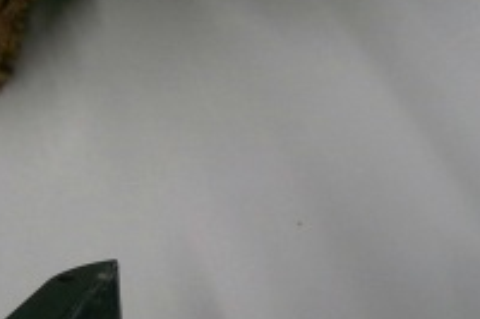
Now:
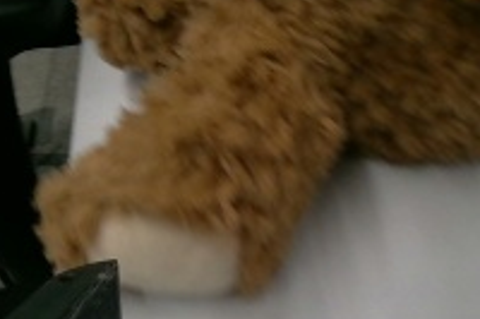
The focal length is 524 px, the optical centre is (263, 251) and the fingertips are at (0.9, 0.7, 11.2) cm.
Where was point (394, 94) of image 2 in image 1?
out of view
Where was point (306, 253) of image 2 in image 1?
[39, 56]
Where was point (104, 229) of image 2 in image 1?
out of view
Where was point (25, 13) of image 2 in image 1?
out of view
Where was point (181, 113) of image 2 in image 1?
out of view
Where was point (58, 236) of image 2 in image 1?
out of view
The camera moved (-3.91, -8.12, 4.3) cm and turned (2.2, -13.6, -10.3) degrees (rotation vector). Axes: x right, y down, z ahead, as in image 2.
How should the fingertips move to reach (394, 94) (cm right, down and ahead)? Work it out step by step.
Match in image 1: out of view, so can't triangulate
Estimated depth ~ 17.2 cm
Right of the camera = (x - centre x) * depth / focal length = (394 - 263) * 17.2 / 524 = 4.3 cm
Down from the camera = (y - centre y) * depth / focal length = (94 - 251) * 17.2 / 524 = -5.2 cm
From the fingertips = (right, down, depth) - fingertips = (4.3, -5.2, 17.2) - (0.9, 0.7, 11.2) = (3.4, -5.9, 6.0) cm
Would closing now pinch that exact spot? no
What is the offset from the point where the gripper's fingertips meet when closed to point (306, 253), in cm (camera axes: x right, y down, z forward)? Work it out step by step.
Match in image 1: (39, 56)
Lens distortion: small
Corrected for the turn = (39, 56) rotated by (-2.2, 13.6, 10.3) degrees = (209, 66)
Shift in y = 66 - 253 = -187 px
Pixels from centre = 66 - 251 = -185 px
Depth = (focal length * move down - pixels from centre * move ahead) / shift = (524 * (-8.12) - (-185) * 4.3) / (-187) = (-4254.88 - (-795.5)) / (-187) = -3459.38 / (-187) = 18.5 cm
Right of the camera = (x - centre x) * depth / focal length = (306 - 263) * 18.5 / 524 = 1.5 cm
Down from the camera = (y - centre y) * depth / focal length = (253 - 251) * 18.5 / 524 = 0.1 cm
From the fingertips = (right, down, depth) - fingertips = (1.5, 0.1, 18.5) - (0.9, 0.7, 11.2) = (0.6, -0.6, 7.3) cm
Would closing now pinch that exact spot? no
